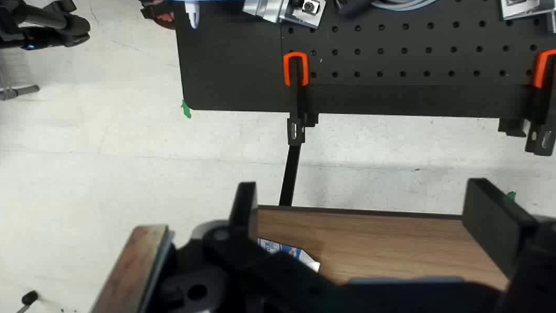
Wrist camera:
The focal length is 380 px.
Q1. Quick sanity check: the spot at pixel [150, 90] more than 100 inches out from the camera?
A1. nope

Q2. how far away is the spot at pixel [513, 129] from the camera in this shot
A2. The spot at pixel [513, 129] sits 0.446 meters from the camera.

